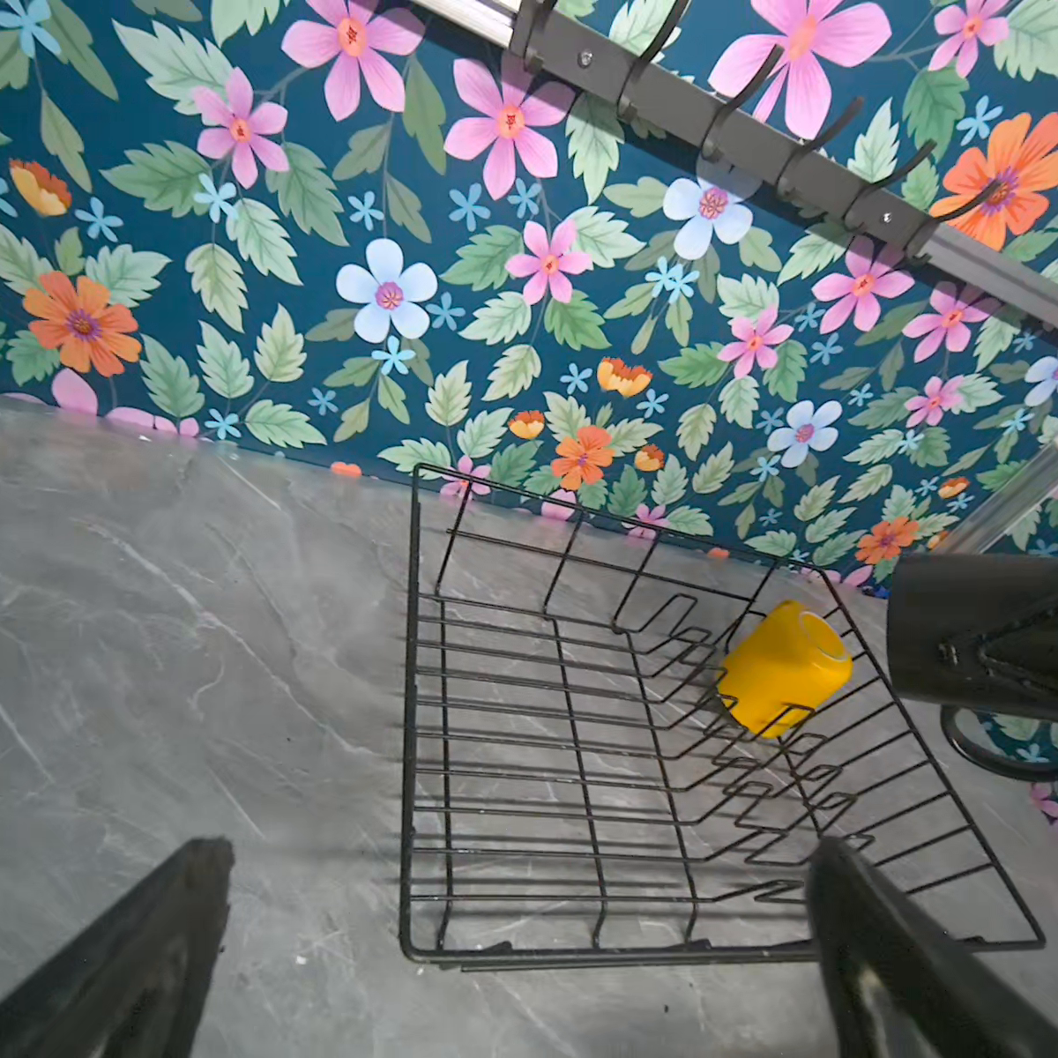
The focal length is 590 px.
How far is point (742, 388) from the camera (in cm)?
65.7
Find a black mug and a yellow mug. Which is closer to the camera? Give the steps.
Black mug: at (932, 609), depth ≈ 31.4 cm
Yellow mug: at (784, 668), depth ≈ 51.6 cm
Compare the depths: 31.4 < 51.6
Closer: black mug
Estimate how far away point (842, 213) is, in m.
0.50
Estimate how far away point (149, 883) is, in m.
0.08
